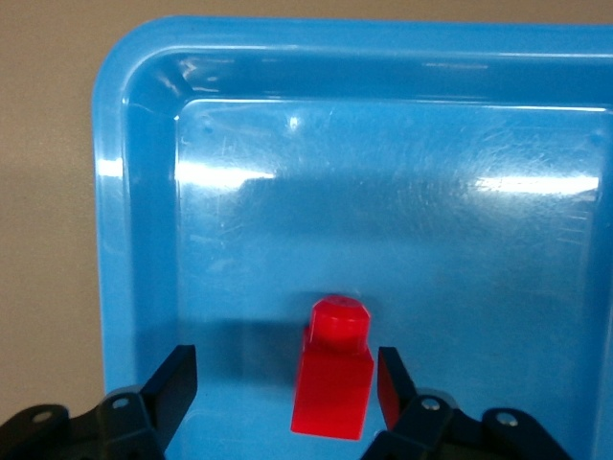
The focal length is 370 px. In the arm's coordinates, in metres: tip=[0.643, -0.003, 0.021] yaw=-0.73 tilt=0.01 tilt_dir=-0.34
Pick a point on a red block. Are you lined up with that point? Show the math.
Red block: at (332, 384)
Spot straight below the gripper: (288, 355)
Offset right in the image ≈ 0.021 m
Offset up in the image ≈ -0.001 m
Image right, in the arm's axes = (cos(yaw), sin(yaw)) = (cos(-0.73), sin(-0.73)) = (0.745, -0.667)
Image up, in the arm's axes = (-sin(yaw), cos(yaw)) = (0.667, 0.745)
Move = offset right * image right + offset up * image up = 0.021 * (0.745, -0.667) + (-0.001) * (0.667, 0.745) = (0.015, -0.015) m
Target = tip + move = (0.643, -0.003) + (0.015, -0.015) = (0.658, -0.018) m
Distance to move = sqrt(0.015^2 + (-0.015)^2) = 0.021 m
Lined up (within 0.02 m)? 0.021 >= 0.02, so no
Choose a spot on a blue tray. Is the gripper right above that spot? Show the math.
Blue tray: at (145, 241)
Spot straight below the gripper: (288, 355)
Offset right in the image ≈ -0.058 m
Offset up in the image ≈ 0.061 m
Image right, in the arm's axes = (cos(yaw), sin(yaw)) = (cos(-0.73), sin(-0.73)) = (0.745, -0.667)
Image up, in the arm's axes = (-sin(yaw), cos(yaw)) = (0.667, 0.745)
Move = offset right * image right + offset up * image up = -0.058 * (0.745, -0.667) + 0.061 * (0.667, 0.745) = (-0.003, 0.084) m
Target = tip + move = (0.643, -0.003) + (-0.003, 0.084) = (0.640, 0.081) m
Distance to move = sqrt((-0.003)^2 + 0.084^2) = 0.084 m
Lined up (within 0.02 m)? 0.084 >= 0.02, so no
